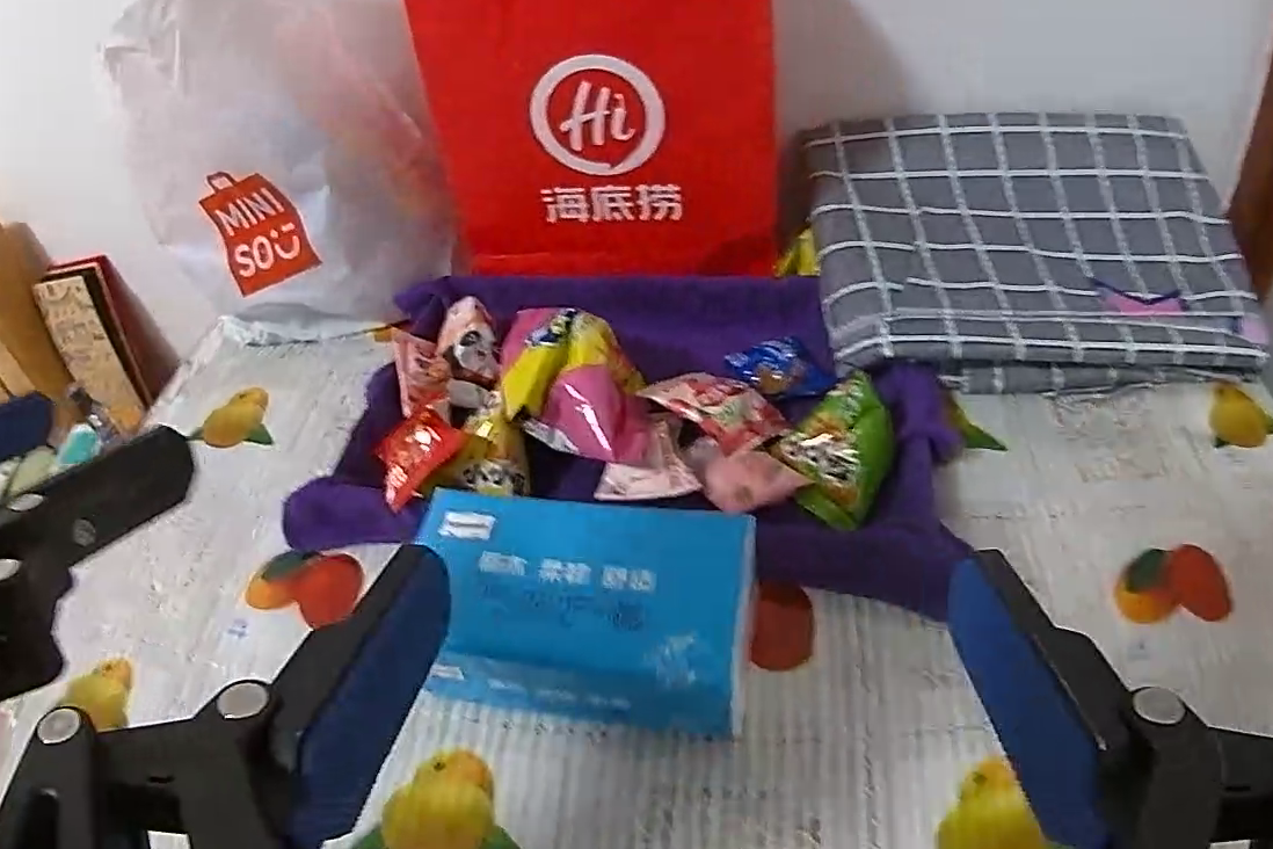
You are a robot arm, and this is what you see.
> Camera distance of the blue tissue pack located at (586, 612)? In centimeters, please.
About 27.7 cm.
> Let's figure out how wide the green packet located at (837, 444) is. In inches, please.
About 2.6 in.
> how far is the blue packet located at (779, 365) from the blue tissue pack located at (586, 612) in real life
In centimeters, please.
About 21.6 cm.
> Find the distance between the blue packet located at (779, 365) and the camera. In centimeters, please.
About 44.3 cm.
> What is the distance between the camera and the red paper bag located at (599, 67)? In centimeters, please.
About 40.3 cm.
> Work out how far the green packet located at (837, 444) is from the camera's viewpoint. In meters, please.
About 0.368 m.
